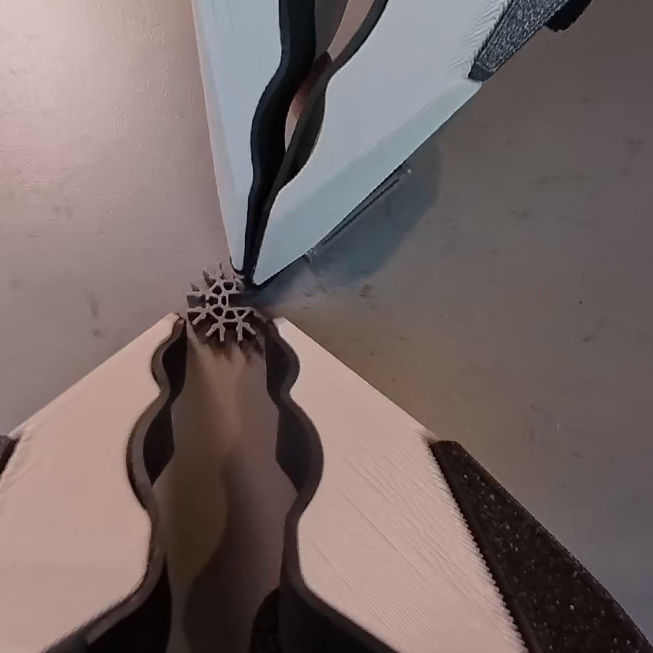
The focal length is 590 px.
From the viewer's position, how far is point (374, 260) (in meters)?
0.169

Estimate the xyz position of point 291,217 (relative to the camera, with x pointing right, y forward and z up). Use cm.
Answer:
(-1.0, 13.3, 2.3)

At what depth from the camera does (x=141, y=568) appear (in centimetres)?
6.8

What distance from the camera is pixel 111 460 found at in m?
0.085

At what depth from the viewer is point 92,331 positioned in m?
0.148

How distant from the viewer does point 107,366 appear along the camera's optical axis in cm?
10.9

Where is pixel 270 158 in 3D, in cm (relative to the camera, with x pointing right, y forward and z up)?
(-1.5, 13.7, 3.7)

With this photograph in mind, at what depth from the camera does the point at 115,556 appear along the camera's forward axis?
69 millimetres

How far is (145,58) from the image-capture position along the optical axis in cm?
18.2

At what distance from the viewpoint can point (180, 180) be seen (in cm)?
16.9

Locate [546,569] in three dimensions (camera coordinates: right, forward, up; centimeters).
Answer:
(2.7, 7.7, -3.1)

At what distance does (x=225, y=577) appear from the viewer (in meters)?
0.132
